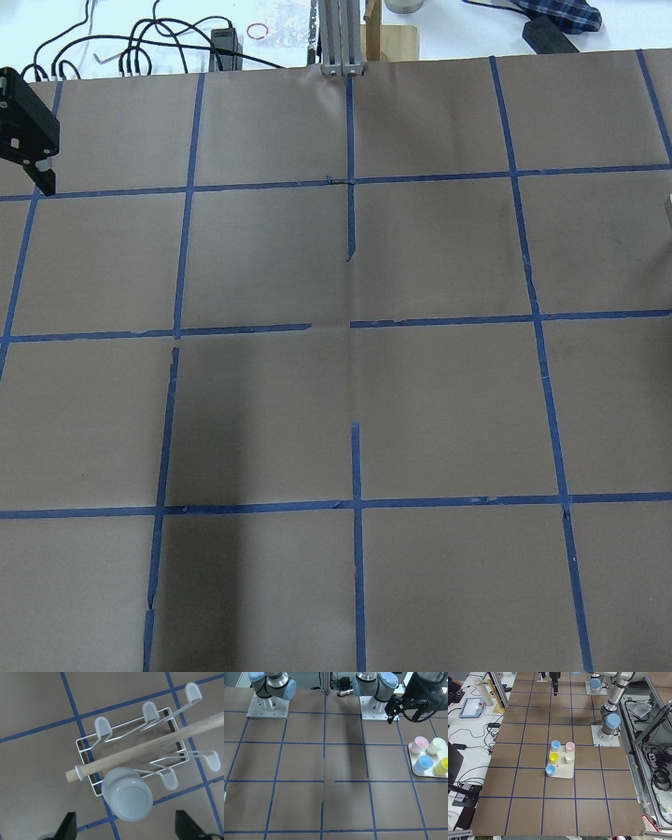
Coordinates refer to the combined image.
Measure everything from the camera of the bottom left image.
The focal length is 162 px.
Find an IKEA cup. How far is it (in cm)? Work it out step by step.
Position in the image: (127, 794)
Edge pixels: (109, 807), (144, 782)
Apparent size = √((144 - 109)² + (807 - 782)²) = 43 px
Actual size ≈ 5.8 cm
Depth = focal length · actual size / apparent size = 162 · 5.8 / 43 = 21.9 cm
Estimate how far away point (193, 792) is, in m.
0.38
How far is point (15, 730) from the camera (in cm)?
35.5
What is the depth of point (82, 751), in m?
0.36
